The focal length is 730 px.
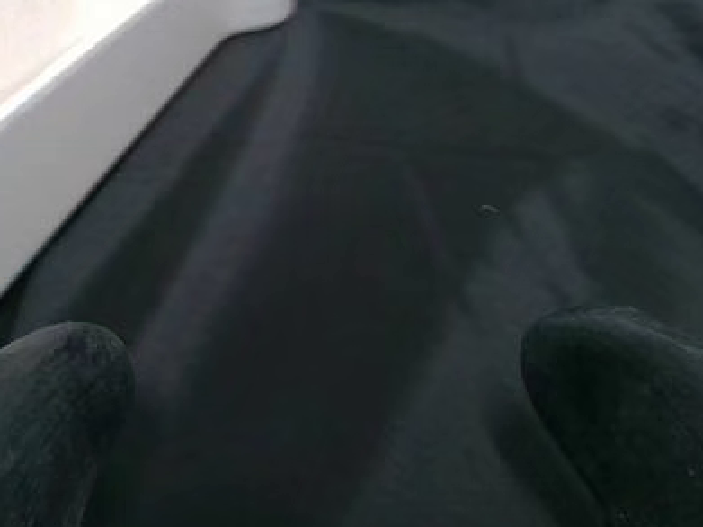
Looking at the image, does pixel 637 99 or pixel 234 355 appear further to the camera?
pixel 637 99

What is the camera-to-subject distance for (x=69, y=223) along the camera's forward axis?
15.6 centimetres

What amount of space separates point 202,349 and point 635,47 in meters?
0.230

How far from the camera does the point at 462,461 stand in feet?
0.388

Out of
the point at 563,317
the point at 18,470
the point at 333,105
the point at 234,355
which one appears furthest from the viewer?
the point at 333,105

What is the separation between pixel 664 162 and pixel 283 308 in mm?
128

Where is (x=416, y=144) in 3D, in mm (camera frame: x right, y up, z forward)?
(19, 35, 220)

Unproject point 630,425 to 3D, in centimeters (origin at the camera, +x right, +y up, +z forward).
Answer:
(2.9, -1.7, 8.0)

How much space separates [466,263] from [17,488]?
0.120 metres

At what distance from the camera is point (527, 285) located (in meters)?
0.162

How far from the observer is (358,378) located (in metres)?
0.133

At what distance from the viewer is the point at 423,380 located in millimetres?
133

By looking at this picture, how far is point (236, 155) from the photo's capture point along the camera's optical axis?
0.656 feet

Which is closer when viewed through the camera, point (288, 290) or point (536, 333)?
point (536, 333)

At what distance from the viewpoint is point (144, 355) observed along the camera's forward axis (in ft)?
0.439

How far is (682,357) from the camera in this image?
84mm

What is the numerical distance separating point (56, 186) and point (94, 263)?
0.062 feet

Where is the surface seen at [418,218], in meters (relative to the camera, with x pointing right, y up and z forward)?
(0.016, 0.011, 0.183)

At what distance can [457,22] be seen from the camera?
30.4 cm

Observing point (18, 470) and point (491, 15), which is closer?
point (18, 470)

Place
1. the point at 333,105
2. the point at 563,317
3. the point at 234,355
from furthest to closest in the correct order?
1. the point at 333,105
2. the point at 234,355
3. the point at 563,317

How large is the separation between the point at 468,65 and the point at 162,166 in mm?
135

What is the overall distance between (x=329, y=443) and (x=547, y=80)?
0.192 meters
